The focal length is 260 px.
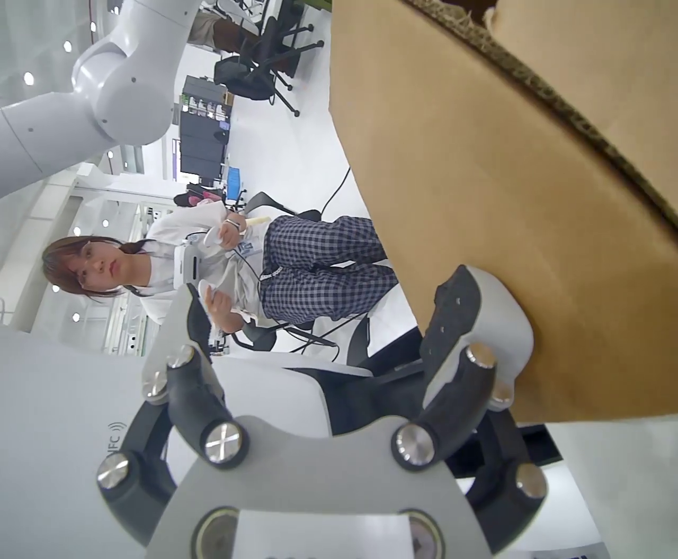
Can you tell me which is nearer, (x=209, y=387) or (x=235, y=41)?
(x=209, y=387)

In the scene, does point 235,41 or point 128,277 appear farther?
point 235,41

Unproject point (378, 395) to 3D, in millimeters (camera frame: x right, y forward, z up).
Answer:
(112, 611, -308)

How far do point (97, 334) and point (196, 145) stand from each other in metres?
3.596

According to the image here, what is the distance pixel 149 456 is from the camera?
64 millimetres

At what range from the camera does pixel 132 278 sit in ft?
2.542

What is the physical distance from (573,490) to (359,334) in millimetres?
586

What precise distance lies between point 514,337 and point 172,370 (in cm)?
10.3

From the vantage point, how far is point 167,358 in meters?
0.082

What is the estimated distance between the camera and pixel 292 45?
6.864 feet

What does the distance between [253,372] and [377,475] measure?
28.4cm

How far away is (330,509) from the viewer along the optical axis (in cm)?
4.6

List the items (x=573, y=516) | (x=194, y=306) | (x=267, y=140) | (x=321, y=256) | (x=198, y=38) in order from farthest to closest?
1. (x=267, y=140)
2. (x=198, y=38)
3. (x=321, y=256)
4. (x=573, y=516)
5. (x=194, y=306)

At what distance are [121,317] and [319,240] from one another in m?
4.803

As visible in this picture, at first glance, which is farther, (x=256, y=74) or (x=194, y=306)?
(x=256, y=74)

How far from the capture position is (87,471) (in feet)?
0.556

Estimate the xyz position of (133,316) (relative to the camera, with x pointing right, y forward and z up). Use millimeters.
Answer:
(-3282, 4031, -770)

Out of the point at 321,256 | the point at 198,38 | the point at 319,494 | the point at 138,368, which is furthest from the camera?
the point at 198,38

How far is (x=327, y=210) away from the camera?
1712mm

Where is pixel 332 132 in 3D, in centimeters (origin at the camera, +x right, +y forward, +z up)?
(-0.2, 169.3, 93.9)

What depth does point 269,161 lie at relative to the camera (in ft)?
9.404

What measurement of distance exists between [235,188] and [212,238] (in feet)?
11.781

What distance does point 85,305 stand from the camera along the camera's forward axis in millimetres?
3977
